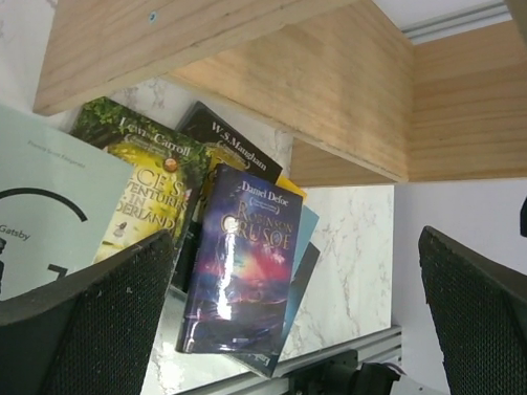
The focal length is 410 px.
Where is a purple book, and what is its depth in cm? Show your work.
Location: (241, 275)
Opposite edges: (227, 353), (263, 180)
Span in the image = √((263 - 227)² + (353 - 180)²) = 177 px
Physical span ≈ 21.4 cm
Distance = focal length × physical span / span in the image = 410 × 21.4 / 177 = 49.6 cm
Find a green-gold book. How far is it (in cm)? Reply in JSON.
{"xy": [151, 180], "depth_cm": 45.7}
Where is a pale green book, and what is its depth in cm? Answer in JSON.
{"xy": [20, 233], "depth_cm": 35.8}
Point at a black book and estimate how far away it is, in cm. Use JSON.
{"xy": [224, 133], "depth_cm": 54.7}
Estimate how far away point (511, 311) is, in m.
0.081
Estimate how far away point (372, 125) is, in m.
0.482
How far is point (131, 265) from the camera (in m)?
0.111
